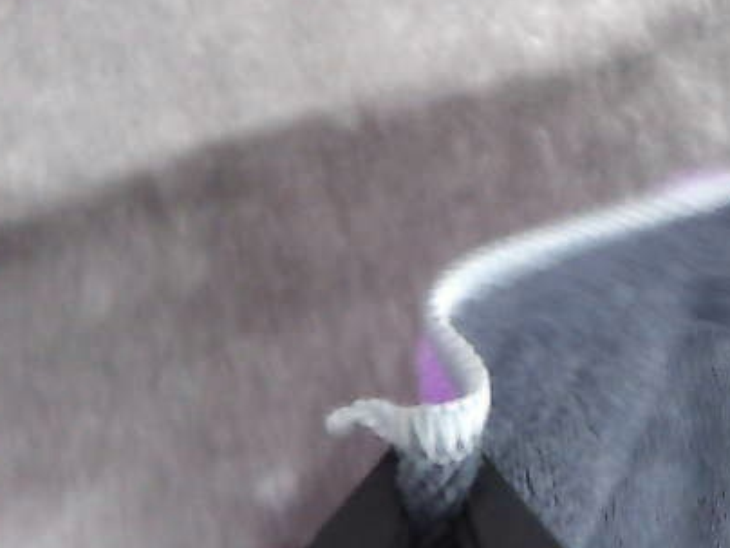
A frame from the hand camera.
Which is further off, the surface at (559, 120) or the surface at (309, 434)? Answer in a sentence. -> I think the surface at (559, 120).
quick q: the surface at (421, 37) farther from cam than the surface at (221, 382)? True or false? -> True
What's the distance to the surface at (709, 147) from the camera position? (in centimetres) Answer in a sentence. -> It's 26.6 centimeters away.
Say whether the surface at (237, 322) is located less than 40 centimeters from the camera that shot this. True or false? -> True
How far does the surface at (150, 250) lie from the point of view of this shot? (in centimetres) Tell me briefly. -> Around 18.4 centimeters.
